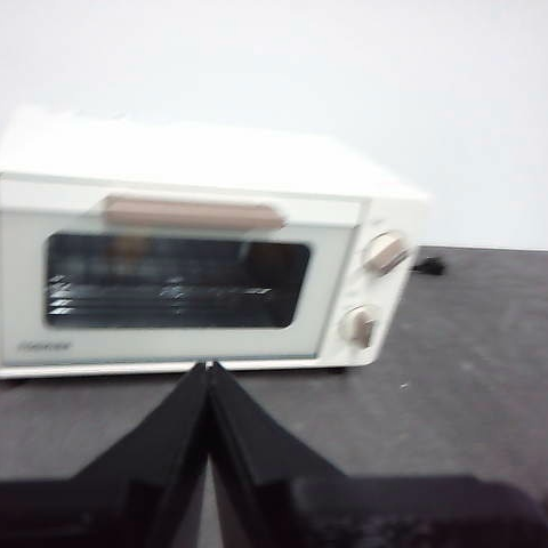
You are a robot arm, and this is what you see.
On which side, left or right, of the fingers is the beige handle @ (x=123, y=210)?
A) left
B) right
A
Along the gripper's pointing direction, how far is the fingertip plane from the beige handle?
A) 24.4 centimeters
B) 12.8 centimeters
A
